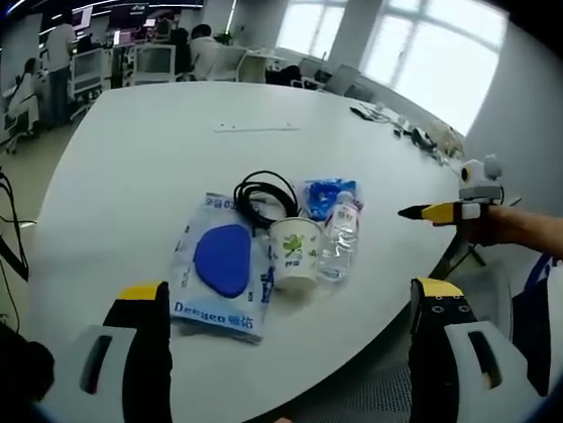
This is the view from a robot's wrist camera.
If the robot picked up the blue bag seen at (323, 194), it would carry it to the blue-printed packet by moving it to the left in the frame.
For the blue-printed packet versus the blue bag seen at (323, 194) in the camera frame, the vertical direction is down.
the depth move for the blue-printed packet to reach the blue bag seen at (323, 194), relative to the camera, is farther
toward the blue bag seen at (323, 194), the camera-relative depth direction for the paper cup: farther
